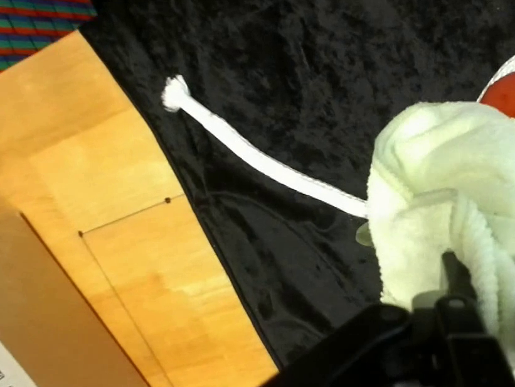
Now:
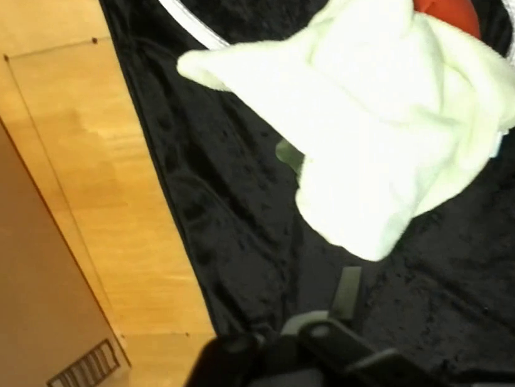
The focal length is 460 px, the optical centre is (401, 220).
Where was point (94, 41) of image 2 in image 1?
[167, 200]
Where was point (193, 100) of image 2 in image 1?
[279, 240]
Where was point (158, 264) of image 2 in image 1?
out of view
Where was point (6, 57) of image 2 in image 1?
[80, 233]
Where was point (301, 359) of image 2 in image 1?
on the gripper
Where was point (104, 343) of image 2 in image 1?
out of view
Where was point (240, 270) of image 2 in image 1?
out of view
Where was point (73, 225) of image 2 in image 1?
[168, 386]
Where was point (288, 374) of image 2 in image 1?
on the gripper
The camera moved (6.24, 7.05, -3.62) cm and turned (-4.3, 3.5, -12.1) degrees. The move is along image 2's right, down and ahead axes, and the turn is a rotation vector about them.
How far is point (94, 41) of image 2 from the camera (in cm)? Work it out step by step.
In image 1: (167, 200)
Lens distortion: small
With the camera's turn undone = (167, 200) rotated by (4.3, -3.5, 12.1) degrees = (142, 110)
Parallax in y = 110 - 41 = 69 px
Pixels from centre = 110 - 220 = -110 px
Depth = (focal length * move down - pixels from centre * move ahead) / parallax = (460 * 7.05 - (-110) * (-3.62)) / 69 = (3243 - 398.2) / 69 = 2844.8 / 69 = 41.2 cm
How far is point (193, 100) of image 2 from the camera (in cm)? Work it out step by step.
In image 1: (279, 240)
Lens distortion: small
With the camera's turn undone = (279, 240) rotated by (4.3, -3.5, 12.1) degrees = (250, 176)
Parallax in y = 176 - 100 = 76 px
Pixels from centre = 176 - 220 = -44 px
Depth = (focal length * move down - pixels from centre * move ahead) / parallax = (460 * 7.05 - (-44) * (-3.62)) / 76 = (3243 - 159.28) / 76 = 3083.72 / 76 = 40.6 cm
